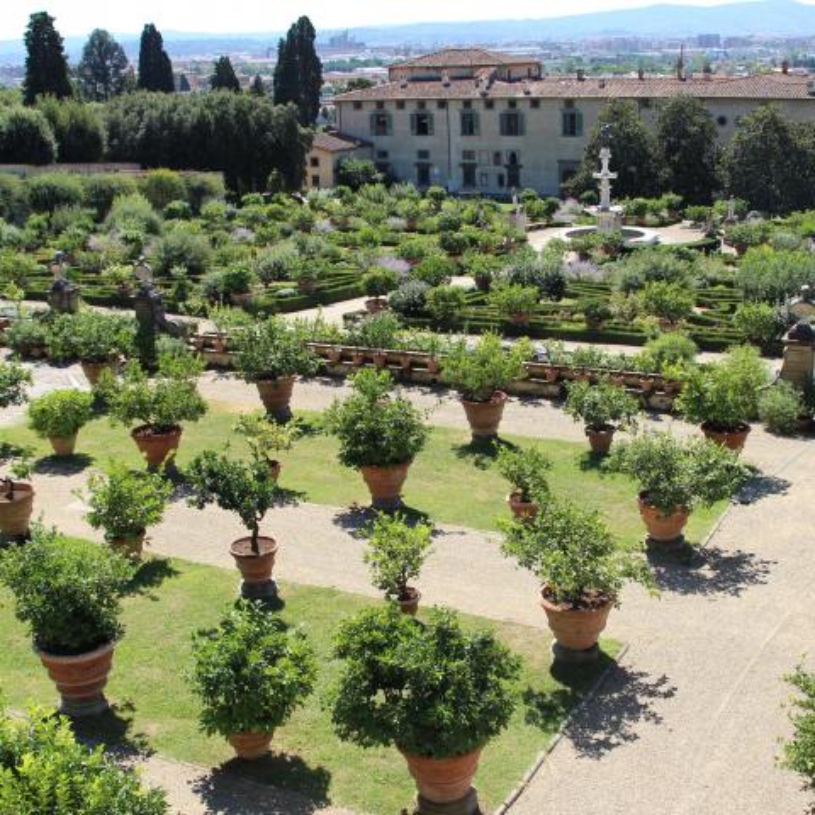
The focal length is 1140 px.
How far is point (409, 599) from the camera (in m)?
13.047
